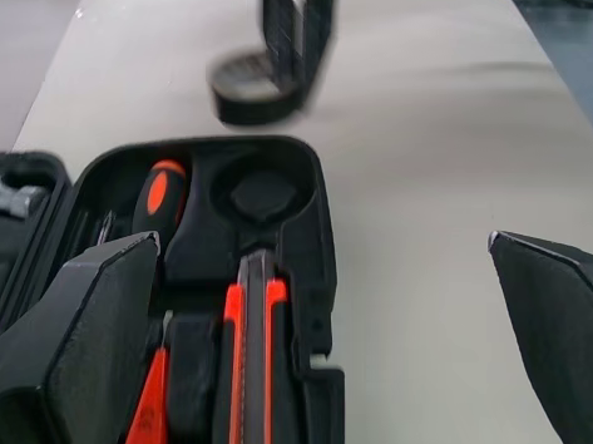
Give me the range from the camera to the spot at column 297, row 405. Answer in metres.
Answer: It's 0.182 m away.
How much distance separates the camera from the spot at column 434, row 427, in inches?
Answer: Depth: 7.6 in.
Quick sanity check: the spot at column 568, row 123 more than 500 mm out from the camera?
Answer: No
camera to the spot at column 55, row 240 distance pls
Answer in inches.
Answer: Approximately 9.3 in.
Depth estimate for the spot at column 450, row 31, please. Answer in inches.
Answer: I'd estimate 14.3 in.
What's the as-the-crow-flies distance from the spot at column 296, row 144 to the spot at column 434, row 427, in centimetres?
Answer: Just about 15.0 cm.
